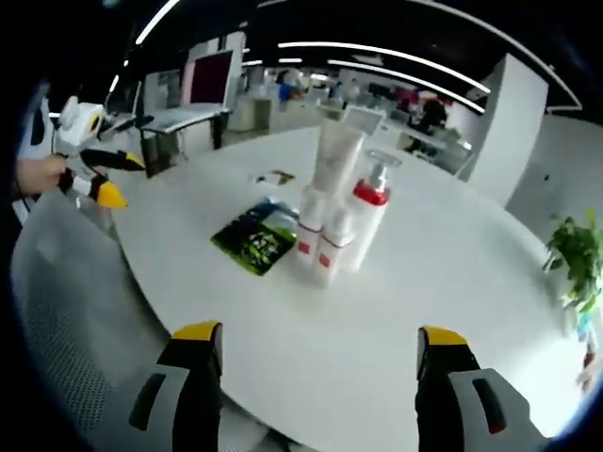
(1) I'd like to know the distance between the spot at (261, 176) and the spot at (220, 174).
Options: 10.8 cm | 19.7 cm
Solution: 10.8 cm
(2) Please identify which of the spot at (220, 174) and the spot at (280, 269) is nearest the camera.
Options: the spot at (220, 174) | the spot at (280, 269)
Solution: the spot at (280, 269)
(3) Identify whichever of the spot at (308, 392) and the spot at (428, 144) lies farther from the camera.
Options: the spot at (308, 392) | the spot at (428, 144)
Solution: the spot at (428, 144)
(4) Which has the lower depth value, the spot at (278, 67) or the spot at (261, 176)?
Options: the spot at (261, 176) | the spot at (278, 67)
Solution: the spot at (261, 176)
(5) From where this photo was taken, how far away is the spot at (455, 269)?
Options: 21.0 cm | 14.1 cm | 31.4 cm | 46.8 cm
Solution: 31.4 cm
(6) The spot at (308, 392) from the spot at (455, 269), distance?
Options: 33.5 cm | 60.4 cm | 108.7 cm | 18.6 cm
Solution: 33.5 cm
